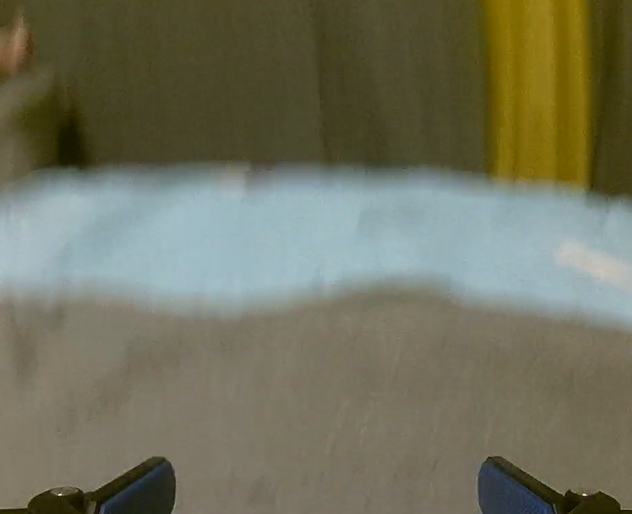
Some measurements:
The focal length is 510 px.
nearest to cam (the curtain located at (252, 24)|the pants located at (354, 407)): the pants
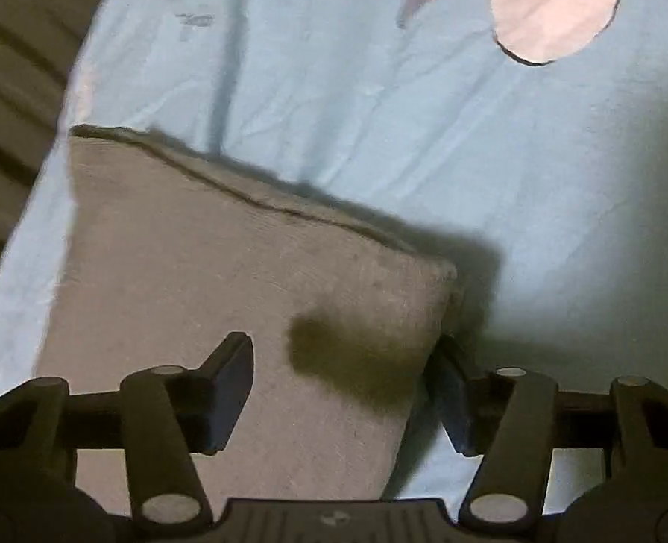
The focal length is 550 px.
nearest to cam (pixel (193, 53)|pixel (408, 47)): pixel (408, 47)
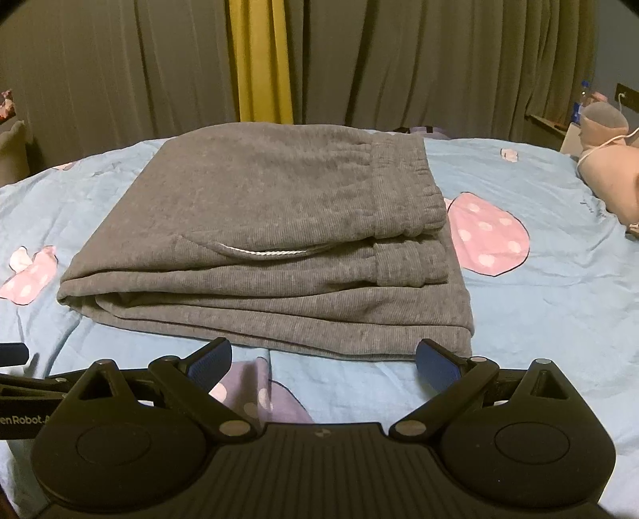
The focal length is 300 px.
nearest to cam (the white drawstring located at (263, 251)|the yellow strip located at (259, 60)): the white drawstring
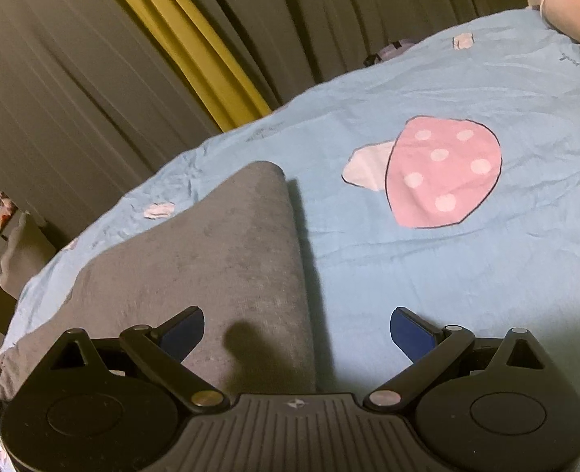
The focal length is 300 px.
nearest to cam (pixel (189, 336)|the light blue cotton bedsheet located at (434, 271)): pixel (189, 336)
